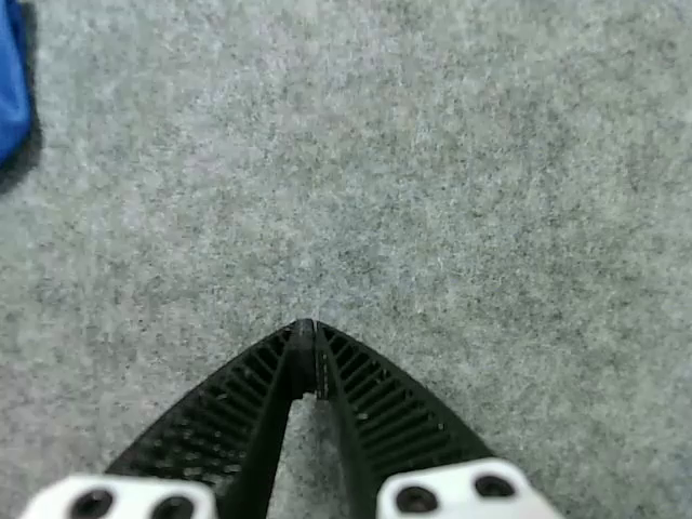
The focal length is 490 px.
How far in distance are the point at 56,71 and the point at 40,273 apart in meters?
0.061

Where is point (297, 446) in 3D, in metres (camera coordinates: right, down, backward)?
(-0.009, 0.051, -0.131)

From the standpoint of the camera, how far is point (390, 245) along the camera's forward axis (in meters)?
0.129

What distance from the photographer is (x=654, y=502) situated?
117 mm

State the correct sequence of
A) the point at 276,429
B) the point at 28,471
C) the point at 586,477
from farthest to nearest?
the point at 28,471 → the point at 586,477 → the point at 276,429

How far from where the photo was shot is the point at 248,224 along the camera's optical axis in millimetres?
135

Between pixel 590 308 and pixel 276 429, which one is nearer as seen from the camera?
pixel 276 429

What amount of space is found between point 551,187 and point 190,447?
101 millimetres

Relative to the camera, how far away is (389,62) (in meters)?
0.131

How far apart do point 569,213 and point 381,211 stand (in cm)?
4.7

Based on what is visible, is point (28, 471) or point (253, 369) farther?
point (28, 471)

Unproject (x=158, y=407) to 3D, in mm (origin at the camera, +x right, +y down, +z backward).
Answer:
(-49, 42, -137)

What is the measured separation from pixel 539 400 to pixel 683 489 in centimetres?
3.9

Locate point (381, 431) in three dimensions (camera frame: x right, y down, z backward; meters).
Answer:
(0.008, 0.031, -0.086)

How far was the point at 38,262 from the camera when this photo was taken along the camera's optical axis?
0.477 ft

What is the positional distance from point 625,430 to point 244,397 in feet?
0.300

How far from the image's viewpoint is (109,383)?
14.0 centimetres

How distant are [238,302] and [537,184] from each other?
84 millimetres

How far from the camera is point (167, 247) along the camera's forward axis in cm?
13.9

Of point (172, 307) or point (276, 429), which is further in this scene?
point (172, 307)

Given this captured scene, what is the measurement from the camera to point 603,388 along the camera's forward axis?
12.0 cm

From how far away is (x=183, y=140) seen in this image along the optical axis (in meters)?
0.140

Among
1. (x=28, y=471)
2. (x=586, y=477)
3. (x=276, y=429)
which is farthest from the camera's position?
(x=28, y=471)
